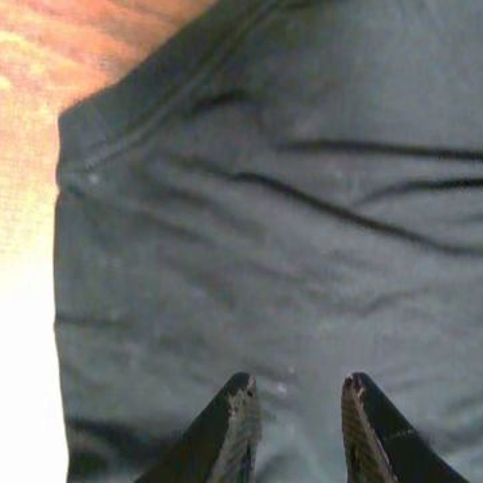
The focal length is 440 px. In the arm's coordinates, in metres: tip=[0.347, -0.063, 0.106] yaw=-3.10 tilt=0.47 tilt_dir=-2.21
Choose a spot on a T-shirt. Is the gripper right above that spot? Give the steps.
T-shirt: pixel (396, 188)
Where the gripper would land: (224, 290)
Offset right in the image ≈ 0.088 m
Offset up in the image ≈ 0.050 m
Image right, in the arm's axes = (cos(yaw), sin(yaw)) = (cos(-3.10), sin(-3.10)) = (-0.999, -0.042)
Image up, in the arm's axes = (-sin(yaw), cos(yaw)) = (0.042, -0.999)
Move = offset right × image right + offset up × image up = 0.088 × (-0.999, -0.042) + 0.050 × (0.042, -0.999) = (-0.086, -0.054) m
Target = tip + move = (0.347, -0.063) + (-0.086, -0.054) = (0.261, -0.117) m
Distance to move = √((-0.086)² + (-0.054)²) = 0.102 m
Lined up (within 0.02 m)? 0.102 ≥ 0.02, so no
